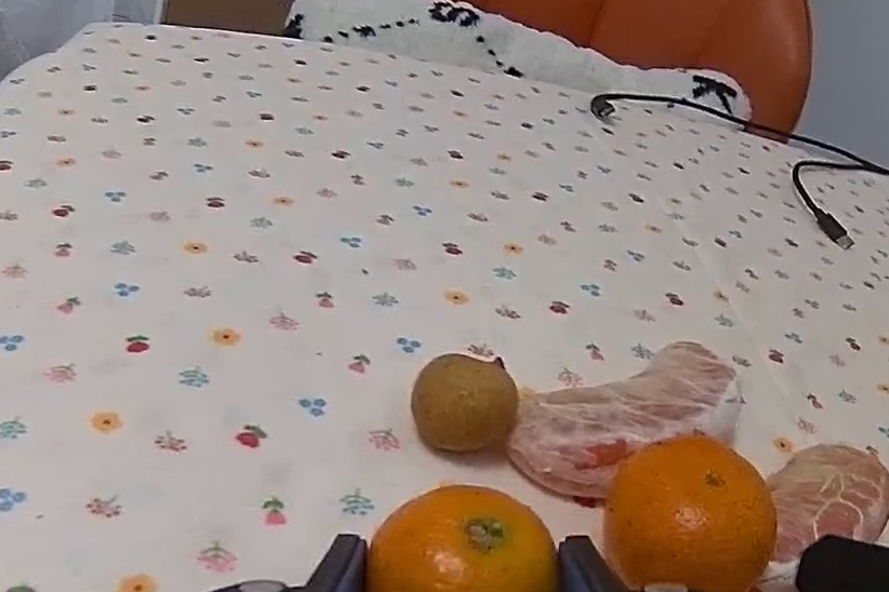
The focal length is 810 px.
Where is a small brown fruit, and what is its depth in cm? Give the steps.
Location: (465, 400)
Edge pixels: (411, 403), (517, 403)
Size in pixels = 517 - 411 = 106 px
Physical size ≈ 2.7 cm
Distance from the camera = focal length · physical size / size in pixels = 810 · 2.7 / 106 = 20.6 cm
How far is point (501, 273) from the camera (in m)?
0.284
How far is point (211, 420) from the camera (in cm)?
19.5
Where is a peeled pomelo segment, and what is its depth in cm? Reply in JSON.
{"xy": [573, 440], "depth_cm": 20.1}
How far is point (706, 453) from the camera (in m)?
0.177
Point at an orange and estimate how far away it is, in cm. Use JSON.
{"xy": [460, 566], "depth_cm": 14.2}
